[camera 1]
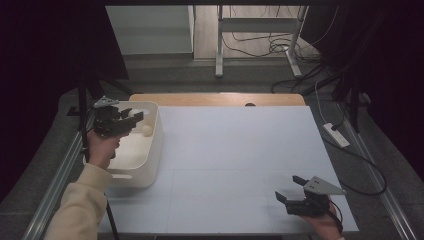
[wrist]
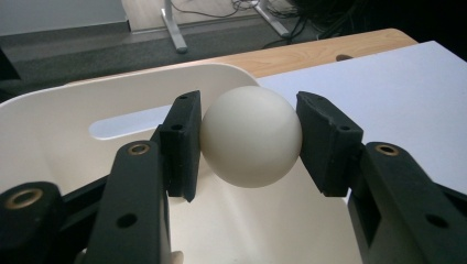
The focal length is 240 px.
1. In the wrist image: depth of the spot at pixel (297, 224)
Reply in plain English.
In camera coordinates, the spot at pixel (297, 224) has a depth of 0.180 m.
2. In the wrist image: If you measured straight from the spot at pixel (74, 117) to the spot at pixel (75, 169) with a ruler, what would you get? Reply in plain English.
A string stretched from the spot at pixel (74, 117) to the spot at pixel (75, 169) would measure 0.055 m.
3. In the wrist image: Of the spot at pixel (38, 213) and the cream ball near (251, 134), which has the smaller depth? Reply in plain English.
When the spot at pixel (38, 213) and the cream ball near (251, 134) are compared by distance to the camera, the closer is the spot at pixel (38, 213).
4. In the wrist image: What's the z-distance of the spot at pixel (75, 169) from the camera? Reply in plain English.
From where the picture was taken, the spot at pixel (75, 169) is about 0.206 m away.
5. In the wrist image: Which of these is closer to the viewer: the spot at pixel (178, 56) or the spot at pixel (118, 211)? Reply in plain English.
Looking at the spot at pixel (178, 56) and the spot at pixel (118, 211), the camera sits closer to the spot at pixel (118, 211).
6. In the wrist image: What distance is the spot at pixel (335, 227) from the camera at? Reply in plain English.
The camera's distance to the spot at pixel (335, 227) comes out to 0.140 m.
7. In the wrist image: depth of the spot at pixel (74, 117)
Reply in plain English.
The camera depth at the spot at pixel (74, 117) is 0.179 m.
